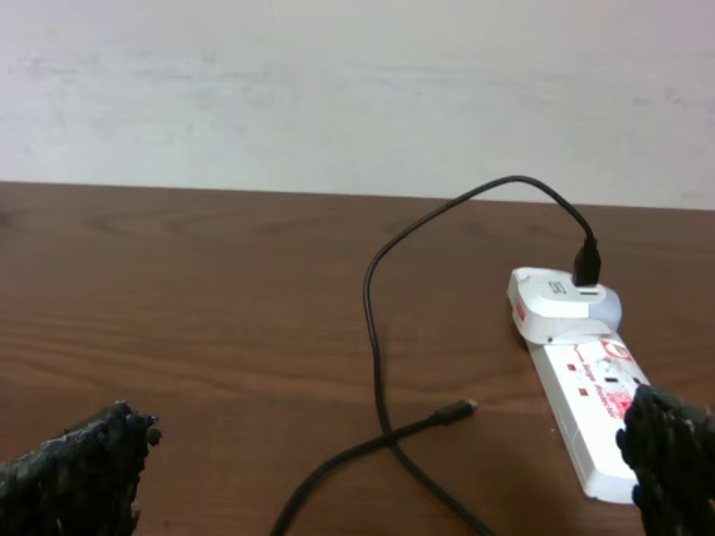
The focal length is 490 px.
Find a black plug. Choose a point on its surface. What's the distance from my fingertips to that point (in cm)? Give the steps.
Where the fingertips would meet: pixel (368, 443), depth ≈ 9.5 cm
Black plug: pixel (587, 265), depth ≈ 33.6 cm
Ahead = object depth - fingertip depth = 33.6 - 9.5 = 24.1 cm
Right of the fingertips ≈ 15.3 cm
Down from the fingertips ≈ -3.5 cm
Straight-line distance = sqrt(ahead^2 + right^2 + down^2) = sqrt(24.1^2 + 15.3^2 + (-3.5)^2) = 28.8 cm
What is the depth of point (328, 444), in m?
0.288
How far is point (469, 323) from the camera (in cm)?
39.0
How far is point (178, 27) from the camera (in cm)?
52.4
